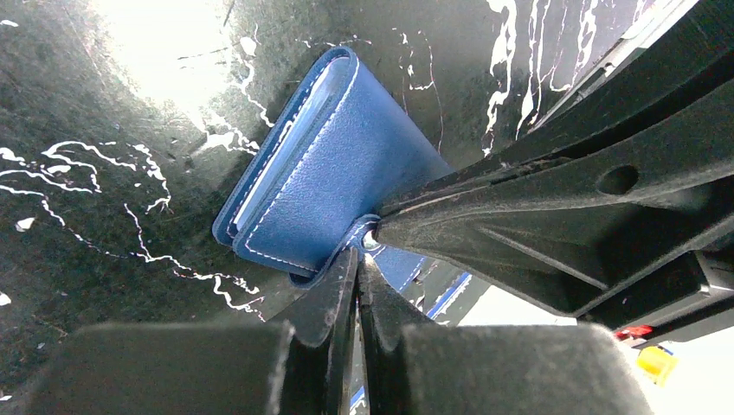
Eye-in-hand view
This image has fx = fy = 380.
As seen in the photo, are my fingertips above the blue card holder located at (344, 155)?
no

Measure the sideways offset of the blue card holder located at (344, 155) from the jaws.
left 3 millimeters

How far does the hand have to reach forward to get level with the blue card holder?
14 millimeters

